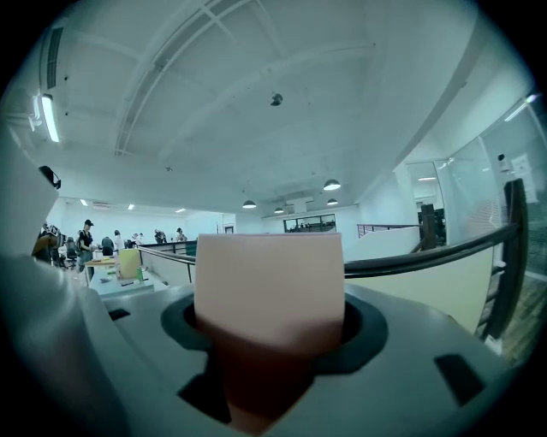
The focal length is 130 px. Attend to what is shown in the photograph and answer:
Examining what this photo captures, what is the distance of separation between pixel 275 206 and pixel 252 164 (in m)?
3.180

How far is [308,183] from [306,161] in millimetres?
1619

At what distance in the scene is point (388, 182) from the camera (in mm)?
2703

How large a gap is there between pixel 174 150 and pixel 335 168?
5.192 meters

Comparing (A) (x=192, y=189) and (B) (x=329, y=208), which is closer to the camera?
(A) (x=192, y=189)

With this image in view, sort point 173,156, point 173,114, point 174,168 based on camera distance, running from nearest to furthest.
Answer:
point 173,114
point 173,156
point 174,168

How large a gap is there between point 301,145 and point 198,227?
545.7 centimetres

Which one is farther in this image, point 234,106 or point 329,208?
point 329,208

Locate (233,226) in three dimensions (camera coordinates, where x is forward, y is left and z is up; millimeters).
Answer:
(6117, 1949, -376)

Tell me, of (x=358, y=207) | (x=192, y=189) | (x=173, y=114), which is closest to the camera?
(x=173, y=114)

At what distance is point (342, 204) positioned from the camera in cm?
593.9

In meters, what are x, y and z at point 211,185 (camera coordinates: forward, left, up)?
(4.565, 2.375, 1.266)

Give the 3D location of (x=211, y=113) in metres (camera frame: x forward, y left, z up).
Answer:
(1.960, 1.220, 2.049)

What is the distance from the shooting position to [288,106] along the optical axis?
201.2 cm

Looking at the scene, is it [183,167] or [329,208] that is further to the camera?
[329,208]

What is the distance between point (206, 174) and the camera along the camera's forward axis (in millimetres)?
4133

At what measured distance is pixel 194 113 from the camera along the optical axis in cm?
186.1

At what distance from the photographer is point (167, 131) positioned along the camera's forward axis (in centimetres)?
206.6

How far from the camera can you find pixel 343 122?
2.336 meters

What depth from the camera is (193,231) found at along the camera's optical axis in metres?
5.493

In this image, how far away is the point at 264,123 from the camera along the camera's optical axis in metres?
2.420

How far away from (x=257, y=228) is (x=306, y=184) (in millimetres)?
3380

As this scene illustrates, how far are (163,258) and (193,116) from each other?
2629 mm
